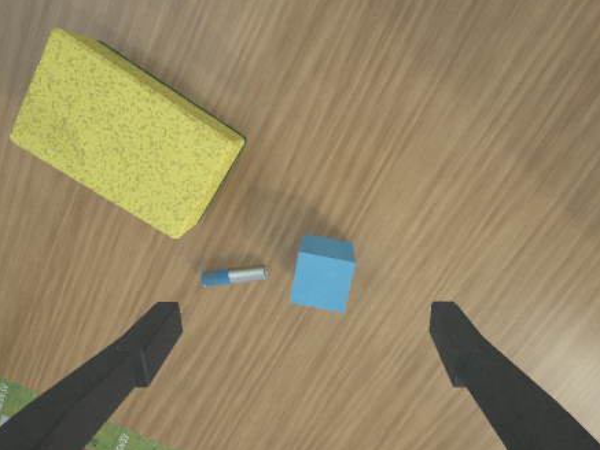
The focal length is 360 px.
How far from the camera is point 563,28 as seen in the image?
7.72 inches

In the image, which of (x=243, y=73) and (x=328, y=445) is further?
(x=328, y=445)

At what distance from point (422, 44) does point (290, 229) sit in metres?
0.14

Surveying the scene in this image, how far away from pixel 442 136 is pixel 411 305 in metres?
0.12

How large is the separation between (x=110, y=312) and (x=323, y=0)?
10.06 inches

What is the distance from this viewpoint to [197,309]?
0.27m

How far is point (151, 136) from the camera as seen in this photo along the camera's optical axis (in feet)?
0.66

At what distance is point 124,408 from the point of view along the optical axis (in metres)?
0.30

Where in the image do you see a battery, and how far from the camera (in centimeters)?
(234, 275), 25.0 centimeters

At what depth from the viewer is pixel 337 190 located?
23.6 centimetres

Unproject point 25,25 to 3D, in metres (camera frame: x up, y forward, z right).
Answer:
(0.118, 0.226, -0.161)

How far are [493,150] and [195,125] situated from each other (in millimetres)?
178

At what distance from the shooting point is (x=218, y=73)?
22.3 centimetres

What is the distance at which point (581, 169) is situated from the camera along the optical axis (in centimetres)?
21.7

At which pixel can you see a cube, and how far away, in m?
(323, 273), 0.218 m

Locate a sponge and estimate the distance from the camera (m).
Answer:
(124,133), 0.201 m

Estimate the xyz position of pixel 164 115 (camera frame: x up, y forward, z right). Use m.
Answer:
(0.057, 0.197, -0.071)

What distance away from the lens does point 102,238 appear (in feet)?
0.86
